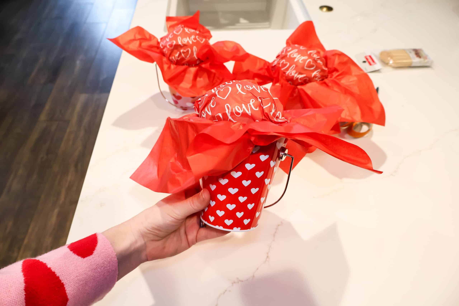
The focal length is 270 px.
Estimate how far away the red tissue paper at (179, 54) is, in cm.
58.3
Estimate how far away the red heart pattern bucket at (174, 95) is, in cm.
65.8
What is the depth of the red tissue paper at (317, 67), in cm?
54.6
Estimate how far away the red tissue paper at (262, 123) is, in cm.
35.9
